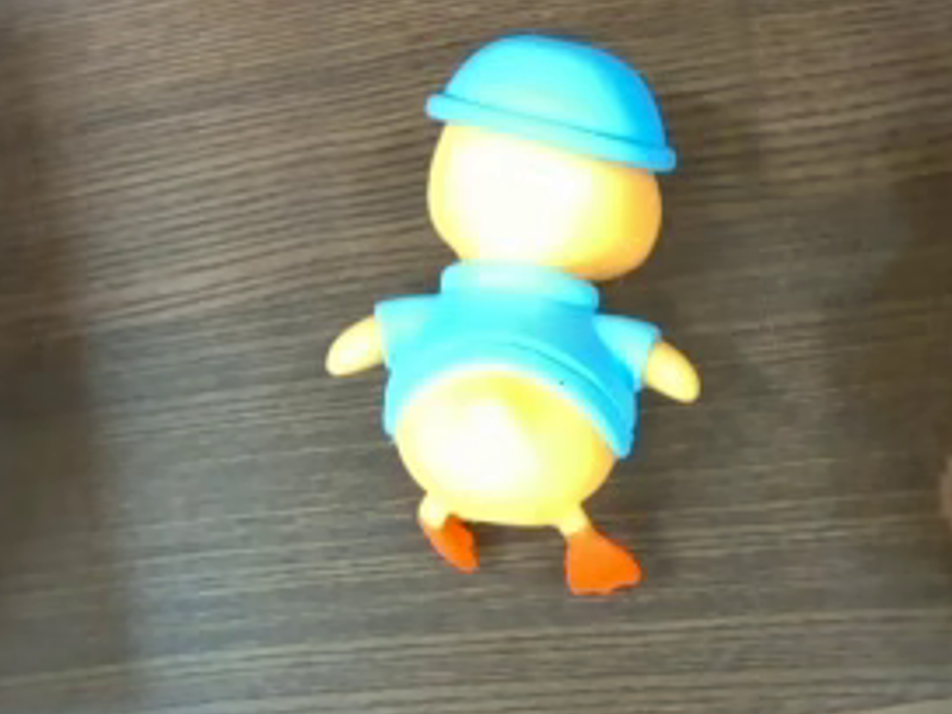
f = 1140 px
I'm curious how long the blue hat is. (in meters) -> about 0.043 metres
